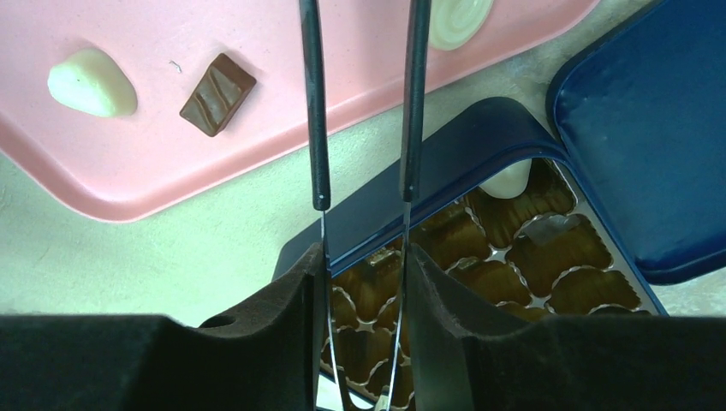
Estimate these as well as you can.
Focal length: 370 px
> Which direction, right or left, do you sweep the chocolate at <225, 85> to get it closer to the gripper, as the camera sees it?
right
> Is the chocolate at <225, 85> more or less of a hazard to an arm working on the left side of the view than to one on the right?
more
> For a person standing where the camera is and facing the same way, which hand, left or right, is farther from the pink tray at <119, 166>?
right
